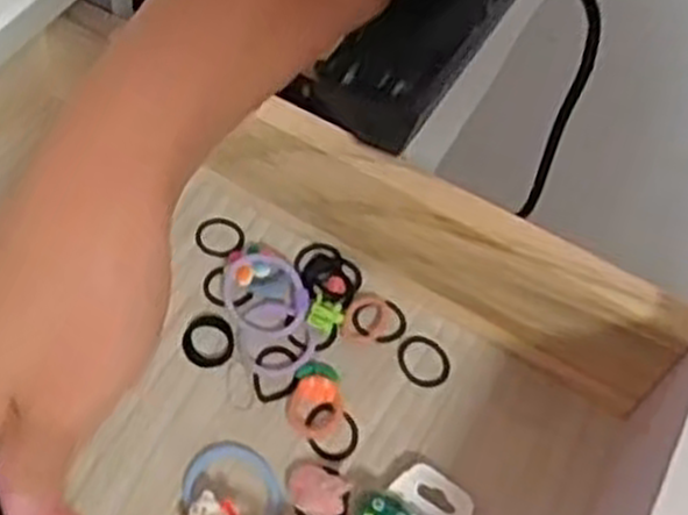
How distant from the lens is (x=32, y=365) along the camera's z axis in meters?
0.226

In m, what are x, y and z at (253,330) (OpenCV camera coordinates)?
(-0.038, 0.029, 0.378)

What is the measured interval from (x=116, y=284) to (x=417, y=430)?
0.175 metres

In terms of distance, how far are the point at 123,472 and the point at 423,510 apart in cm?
10.8

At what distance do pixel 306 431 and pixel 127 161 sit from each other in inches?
6.83

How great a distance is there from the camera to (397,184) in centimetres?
35.3

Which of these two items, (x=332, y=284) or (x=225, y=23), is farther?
(x=332, y=284)

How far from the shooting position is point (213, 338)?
379 millimetres

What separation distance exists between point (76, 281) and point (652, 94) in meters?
0.653

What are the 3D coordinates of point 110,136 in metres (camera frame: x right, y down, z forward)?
(-0.056, -0.029, 0.215)

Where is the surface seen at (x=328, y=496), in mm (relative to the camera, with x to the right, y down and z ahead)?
(-8, 84, 348)

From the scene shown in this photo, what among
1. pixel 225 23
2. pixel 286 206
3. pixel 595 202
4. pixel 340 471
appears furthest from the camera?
pixel 595 202

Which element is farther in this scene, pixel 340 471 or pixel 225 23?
pixel 340 471

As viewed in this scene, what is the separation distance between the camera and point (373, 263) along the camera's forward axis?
0.398 metres

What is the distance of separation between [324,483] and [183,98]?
0.181m

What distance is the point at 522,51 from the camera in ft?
1.821

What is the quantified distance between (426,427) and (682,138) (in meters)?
0.533

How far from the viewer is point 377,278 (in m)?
0.403

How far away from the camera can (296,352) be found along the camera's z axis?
379 millimetres

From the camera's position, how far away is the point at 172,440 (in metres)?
0.356

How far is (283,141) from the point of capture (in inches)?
14.39

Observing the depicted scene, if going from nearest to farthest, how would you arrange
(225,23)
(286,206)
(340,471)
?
(225,23), (340,471), (286,206)

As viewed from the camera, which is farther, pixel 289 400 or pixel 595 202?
pixel 595 202
